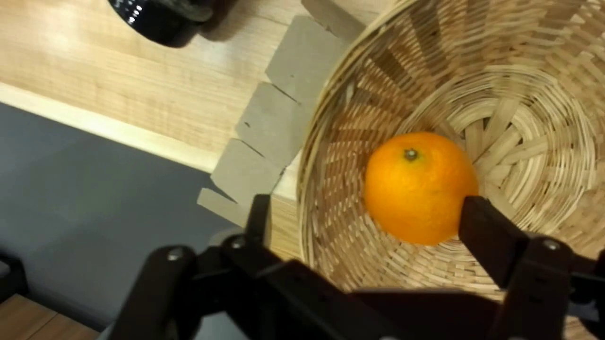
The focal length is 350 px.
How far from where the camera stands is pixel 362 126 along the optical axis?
18.0 cm

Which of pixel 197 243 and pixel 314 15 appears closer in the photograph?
pixel 314 15

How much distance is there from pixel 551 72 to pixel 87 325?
2.758m

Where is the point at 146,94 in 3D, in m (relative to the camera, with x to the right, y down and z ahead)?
(-0.115, -0.056, 0.255)

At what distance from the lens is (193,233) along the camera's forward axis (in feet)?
5.384

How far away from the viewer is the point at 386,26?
13.3 cm

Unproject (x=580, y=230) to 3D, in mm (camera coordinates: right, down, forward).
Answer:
(151, 33, 188)

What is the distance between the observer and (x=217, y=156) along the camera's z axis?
25.8 centimetres

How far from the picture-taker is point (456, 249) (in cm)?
21.2

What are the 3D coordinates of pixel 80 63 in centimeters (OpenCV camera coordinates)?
(-16.8, -8.1, 26.2)

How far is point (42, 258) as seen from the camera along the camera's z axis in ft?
6.864

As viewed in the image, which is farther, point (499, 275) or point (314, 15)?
point (314, 15)

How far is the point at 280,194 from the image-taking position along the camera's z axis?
0.827 ft

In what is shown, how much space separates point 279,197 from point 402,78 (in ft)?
0.411

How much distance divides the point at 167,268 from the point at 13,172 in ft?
7.438

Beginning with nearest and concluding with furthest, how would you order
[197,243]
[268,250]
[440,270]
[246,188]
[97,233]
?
[268,250] → [440,270] → [246,188] → [197,243] → [97,233]

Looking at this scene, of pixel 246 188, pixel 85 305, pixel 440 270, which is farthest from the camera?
pixel 85 305

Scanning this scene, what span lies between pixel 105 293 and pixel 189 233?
0.865 meters

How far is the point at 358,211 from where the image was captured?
0.682 ft

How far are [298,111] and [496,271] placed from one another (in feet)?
0.458

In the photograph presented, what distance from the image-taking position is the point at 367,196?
0.184m

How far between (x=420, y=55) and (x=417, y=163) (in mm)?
50

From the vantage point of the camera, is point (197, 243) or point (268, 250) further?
point (197, 243)
